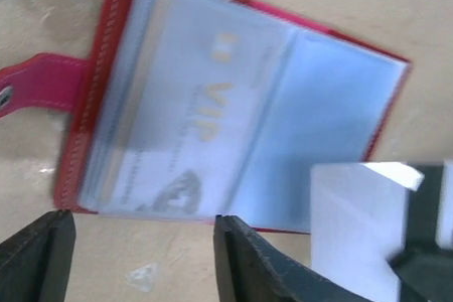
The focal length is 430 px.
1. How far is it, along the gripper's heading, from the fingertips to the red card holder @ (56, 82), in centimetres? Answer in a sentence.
Projected onto the approach axis, the distance from the fingertips to the red card holder @ (56, 82) comes to 4.7 centimetres.
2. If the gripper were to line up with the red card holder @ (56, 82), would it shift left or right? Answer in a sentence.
The lateral correction needed for the red card holder @ (56, 82) is to the left.
